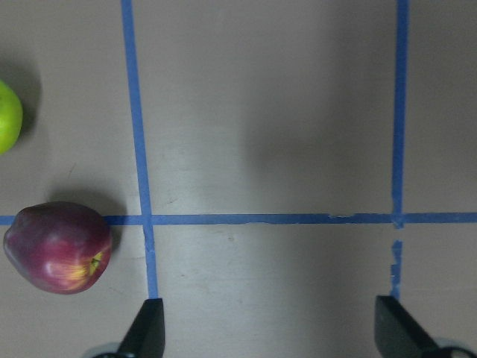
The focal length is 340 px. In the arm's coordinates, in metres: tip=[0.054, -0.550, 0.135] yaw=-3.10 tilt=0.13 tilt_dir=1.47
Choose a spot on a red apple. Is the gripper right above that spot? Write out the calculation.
Red apple: pixel (57, 242)
Going straight down, the gripper lands at: (257, 207)
Offset right in the image ≈ -0.149 m
Offset up in the image ≈ -0.009 m
Image right, in the arm's axes = (cos(yaw), sin(yaw)) = (cos(-3.10), sin(-3.10)) = (-0.999, -0.042)
Image up, in the arm's axes = (-sin(yaw), cos(yaw)) = (0.042, -0.999)
Move = offset right × image right + offset up × image up = -0.149 × (-0.999, -0.042) + (-0.009) × (0.042, -0.999) = (0.148, 0.015) m
Goal = tip + move = (0.054, -0.550) + (0.148, 0.015) = (0.202, -0.535) m
Length of the move = √(0.148² + 0.015²) = 0.149 m
Lined up (within 0.02 m)? 0.149 ≥ 0.02, so no
